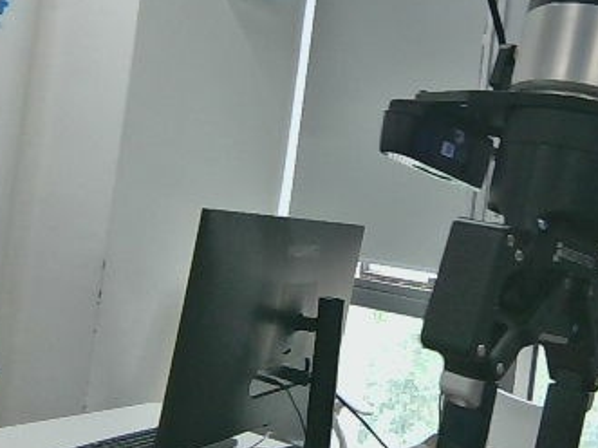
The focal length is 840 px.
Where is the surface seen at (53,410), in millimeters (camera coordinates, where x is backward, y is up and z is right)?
(-2500, -528, -687)

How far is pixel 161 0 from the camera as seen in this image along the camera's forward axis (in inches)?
98.52

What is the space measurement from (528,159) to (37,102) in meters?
2.424

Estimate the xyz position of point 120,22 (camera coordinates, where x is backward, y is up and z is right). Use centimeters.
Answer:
(-246.0, 57.6, -50.6)

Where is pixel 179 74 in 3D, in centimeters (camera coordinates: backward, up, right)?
(-259.3, 45.2, -35.7)

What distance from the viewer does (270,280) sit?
1.236m

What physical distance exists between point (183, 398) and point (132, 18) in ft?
5.231

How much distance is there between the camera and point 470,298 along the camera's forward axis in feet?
1.151

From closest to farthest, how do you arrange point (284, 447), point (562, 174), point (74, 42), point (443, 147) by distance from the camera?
point (562, 174) → point (443, 147) → point (284, 447) → point (74, 42)

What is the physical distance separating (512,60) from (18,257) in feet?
7.830

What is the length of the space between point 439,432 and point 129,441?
122.6cm

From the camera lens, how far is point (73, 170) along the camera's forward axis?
2522 millimetres

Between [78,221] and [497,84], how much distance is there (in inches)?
86.27

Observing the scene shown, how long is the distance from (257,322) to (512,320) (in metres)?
0.874

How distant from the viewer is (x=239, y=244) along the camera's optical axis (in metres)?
1.151

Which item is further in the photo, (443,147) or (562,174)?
(443,147)

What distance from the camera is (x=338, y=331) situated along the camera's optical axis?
4.174 feet

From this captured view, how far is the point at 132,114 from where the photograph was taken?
2.458 m

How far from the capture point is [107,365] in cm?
248.0

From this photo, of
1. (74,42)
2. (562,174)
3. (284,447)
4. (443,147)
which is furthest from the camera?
(74,42)

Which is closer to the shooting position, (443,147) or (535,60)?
(535,60)

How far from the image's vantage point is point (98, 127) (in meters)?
2.478
